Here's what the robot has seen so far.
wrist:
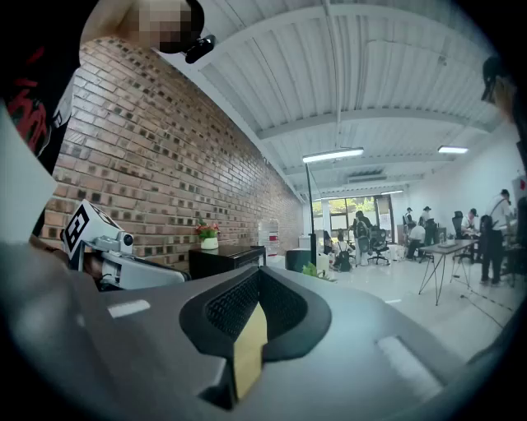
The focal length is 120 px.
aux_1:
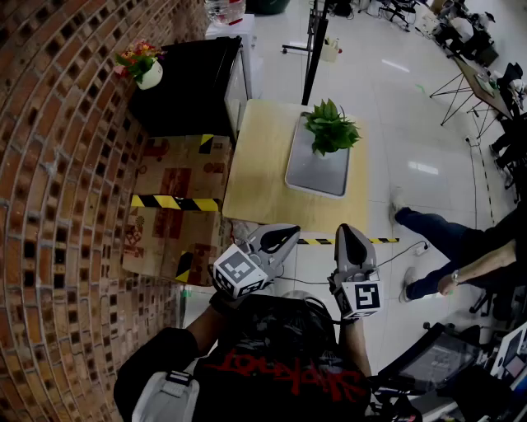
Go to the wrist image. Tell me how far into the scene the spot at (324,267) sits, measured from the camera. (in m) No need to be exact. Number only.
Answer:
0.80
